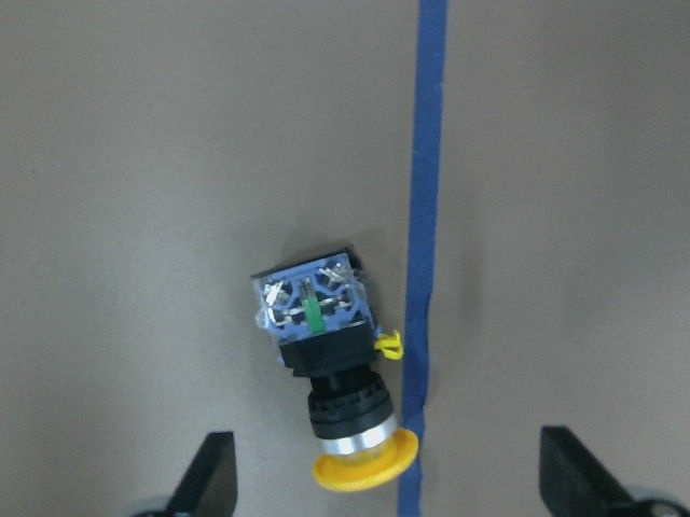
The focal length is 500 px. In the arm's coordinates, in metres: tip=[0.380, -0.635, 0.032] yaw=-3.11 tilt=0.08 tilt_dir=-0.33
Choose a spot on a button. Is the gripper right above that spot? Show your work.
Button: pixel (322, 367)
Going straight down, the gripper lands at: (384, 435)
Error right in the image ≈ -0.019 m
Error up in the image ≈ 0.024 m
Image right, in the arm's axes = (cos(yaw), sin(yaw)) = (cos(-3.11), sin(-3.11)) = (-1.000, -0.032)
Image up, in the arm's axes = (-sin(yaw), cos(yaw)) = (0.032, -1.000)
Move = error right × image right + error up × image up = -0.019 × (-1.000, -0.032) + 0.024 × (0.032, -1.000) = (0.020, -0.023) m
Target = tip + move = (0.380, -0.635) + (0.020, -0.023) = (0.400, -0.658) m
Length of the move = √(0.020² + (-0.023)²) = 0.030 m
Lined up (within 0.02 m)? 0.030 ≥ 0.02, so no
